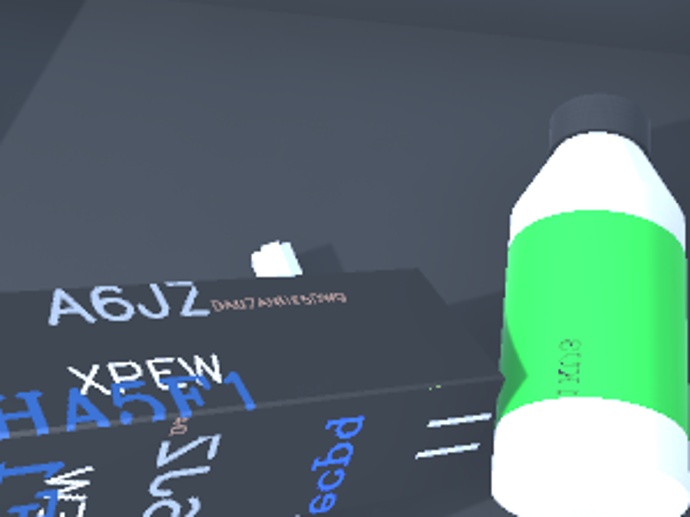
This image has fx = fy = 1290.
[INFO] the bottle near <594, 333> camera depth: 0.32 m
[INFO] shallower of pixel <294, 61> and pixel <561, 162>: pixel <561, 162>
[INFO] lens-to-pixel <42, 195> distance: 0.40 m
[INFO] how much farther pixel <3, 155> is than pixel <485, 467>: 0.06 m
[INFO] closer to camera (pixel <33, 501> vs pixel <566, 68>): pixel <33, 501>
